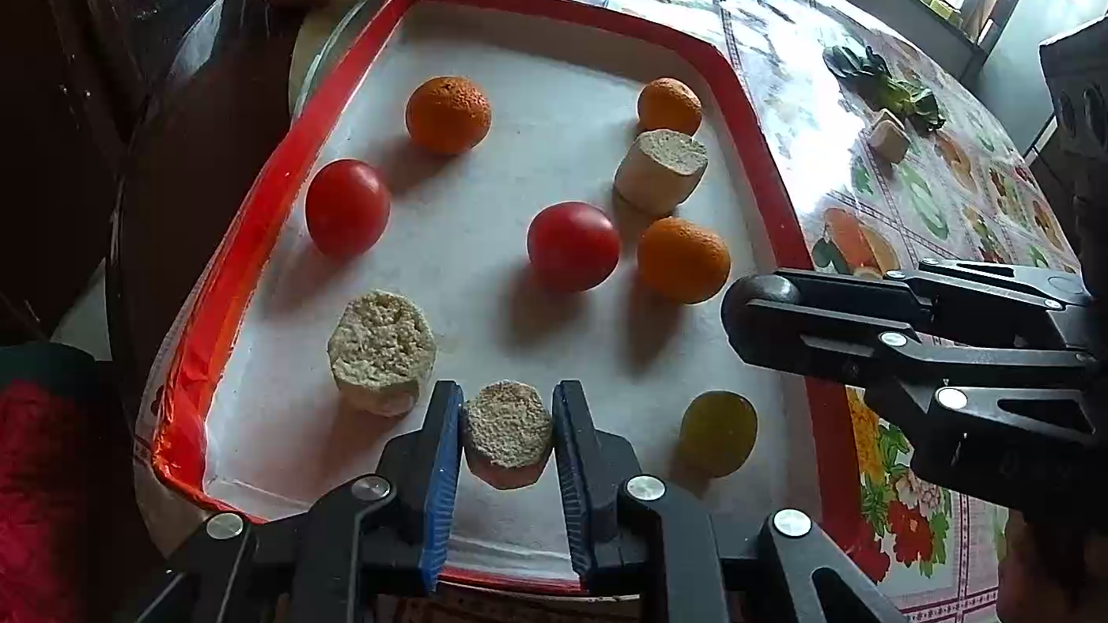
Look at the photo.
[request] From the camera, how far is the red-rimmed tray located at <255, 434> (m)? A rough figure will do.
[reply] 0.13 meters
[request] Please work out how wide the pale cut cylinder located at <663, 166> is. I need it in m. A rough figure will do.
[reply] 0.03 meters
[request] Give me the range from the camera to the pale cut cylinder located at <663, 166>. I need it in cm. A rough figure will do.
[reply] 19 centimeters
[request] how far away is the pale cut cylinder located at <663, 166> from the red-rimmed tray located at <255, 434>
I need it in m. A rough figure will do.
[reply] 0.18 meters
